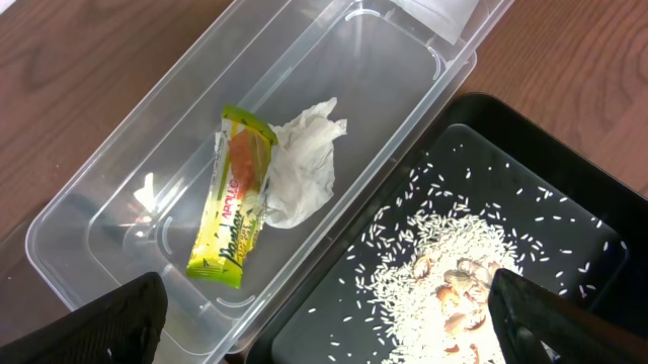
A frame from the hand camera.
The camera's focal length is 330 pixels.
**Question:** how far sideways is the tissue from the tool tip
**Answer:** 0.015 metres left

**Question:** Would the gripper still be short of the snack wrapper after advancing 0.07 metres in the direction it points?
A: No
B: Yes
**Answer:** B

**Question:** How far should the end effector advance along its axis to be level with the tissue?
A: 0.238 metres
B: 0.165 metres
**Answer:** B

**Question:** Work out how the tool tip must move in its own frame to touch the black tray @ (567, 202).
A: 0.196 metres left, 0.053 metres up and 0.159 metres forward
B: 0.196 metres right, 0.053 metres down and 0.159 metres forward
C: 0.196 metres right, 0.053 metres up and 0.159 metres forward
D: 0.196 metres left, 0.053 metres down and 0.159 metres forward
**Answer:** B

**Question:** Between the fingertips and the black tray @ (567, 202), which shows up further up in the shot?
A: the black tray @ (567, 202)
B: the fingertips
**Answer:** A

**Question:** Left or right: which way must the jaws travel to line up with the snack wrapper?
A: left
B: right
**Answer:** A

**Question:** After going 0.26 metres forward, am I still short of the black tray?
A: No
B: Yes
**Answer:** A

